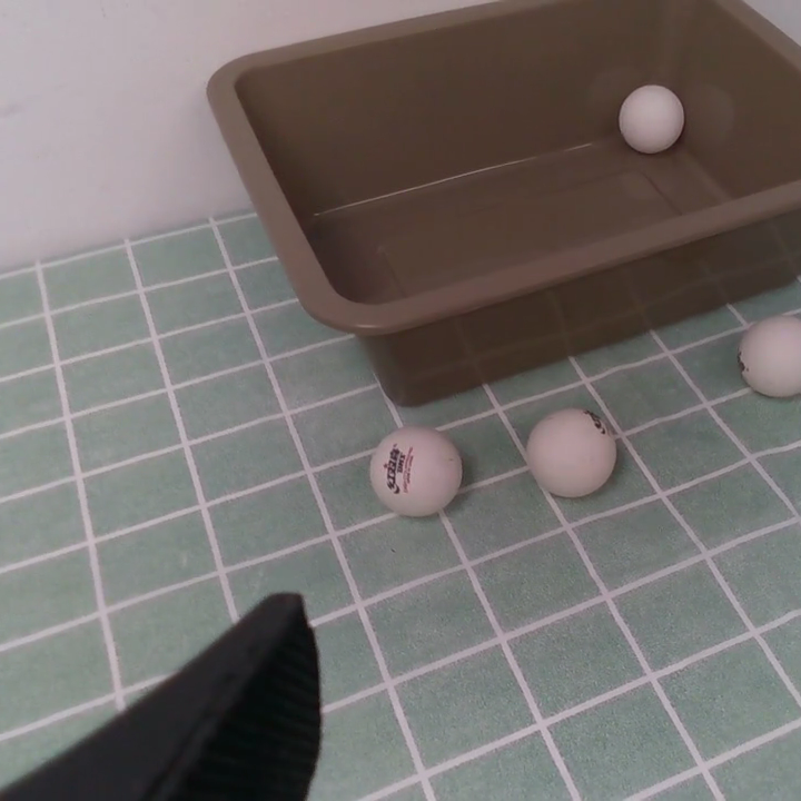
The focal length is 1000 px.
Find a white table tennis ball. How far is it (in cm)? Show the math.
Position in the image: (572, 441)
Edges: (551, 413), (591, 493)
Apparent span = sqrt((591 - 551)^2 + (493 - 413)^2) = 89 px
Actual span: about 3.9 cm
Distance = focal length * actual span / apparent span = 1000 * 3.9 / 89 = 43.8 cm
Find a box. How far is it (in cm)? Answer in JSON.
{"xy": [493, 243], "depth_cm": 57.3}
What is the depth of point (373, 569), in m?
0.426
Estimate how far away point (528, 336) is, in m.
0.473
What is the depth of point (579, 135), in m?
0.635
